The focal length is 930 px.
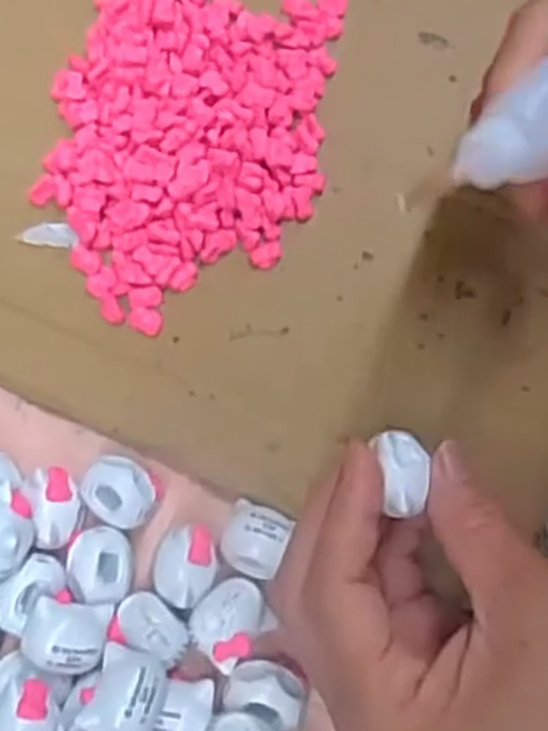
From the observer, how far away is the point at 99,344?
327mm

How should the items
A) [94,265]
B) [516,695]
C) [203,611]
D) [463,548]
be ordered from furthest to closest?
[94,265]
[203,611]
[463,548]
[516,695]

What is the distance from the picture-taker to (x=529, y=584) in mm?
252

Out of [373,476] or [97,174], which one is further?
[97,174]

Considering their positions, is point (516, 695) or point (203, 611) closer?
point (516, 695)

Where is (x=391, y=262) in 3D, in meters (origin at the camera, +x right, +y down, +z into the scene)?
(0.043, -0.038, 0.334)

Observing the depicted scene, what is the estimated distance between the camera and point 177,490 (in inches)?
12.77

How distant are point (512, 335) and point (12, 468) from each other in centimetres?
17.8

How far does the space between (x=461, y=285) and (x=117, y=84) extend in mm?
147

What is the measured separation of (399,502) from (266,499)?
0.058 m

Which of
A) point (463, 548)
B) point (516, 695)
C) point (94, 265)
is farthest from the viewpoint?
point (94, 265)

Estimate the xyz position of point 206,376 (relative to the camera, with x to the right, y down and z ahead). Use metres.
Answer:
(-0.024, 0.003, 0.324)

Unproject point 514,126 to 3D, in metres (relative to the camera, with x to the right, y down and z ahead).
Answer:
(0.065, -0.065, 0.246)

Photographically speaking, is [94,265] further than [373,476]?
Yes

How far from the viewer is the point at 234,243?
1.088 feet

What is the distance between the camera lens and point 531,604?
0.249 meters

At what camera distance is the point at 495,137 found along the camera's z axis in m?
0.246

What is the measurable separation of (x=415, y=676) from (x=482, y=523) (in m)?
0.046

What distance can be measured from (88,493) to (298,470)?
70 mm

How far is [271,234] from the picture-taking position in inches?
13.08

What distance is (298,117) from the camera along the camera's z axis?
13.47 inches

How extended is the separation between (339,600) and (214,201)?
0.481ft

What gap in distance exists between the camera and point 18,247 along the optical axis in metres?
0.335
